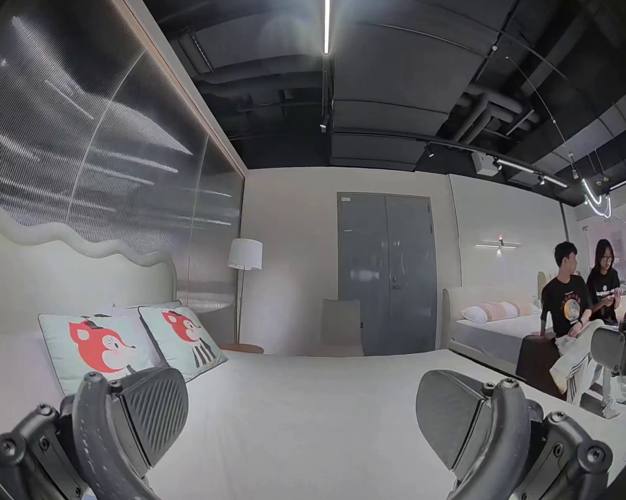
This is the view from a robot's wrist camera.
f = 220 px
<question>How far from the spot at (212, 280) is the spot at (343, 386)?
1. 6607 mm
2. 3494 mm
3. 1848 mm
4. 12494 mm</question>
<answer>3.</answer>
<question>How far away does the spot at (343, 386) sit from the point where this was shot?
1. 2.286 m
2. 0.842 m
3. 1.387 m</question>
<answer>2.</answer>
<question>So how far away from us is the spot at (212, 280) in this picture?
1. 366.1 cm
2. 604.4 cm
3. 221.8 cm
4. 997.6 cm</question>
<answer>3.</answer>
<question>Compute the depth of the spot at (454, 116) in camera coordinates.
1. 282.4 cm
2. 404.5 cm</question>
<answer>1.</answer>
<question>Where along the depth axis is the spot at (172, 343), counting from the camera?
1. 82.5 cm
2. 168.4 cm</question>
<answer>1.</answer>
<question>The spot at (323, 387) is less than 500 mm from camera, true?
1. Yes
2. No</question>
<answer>2.</answer>
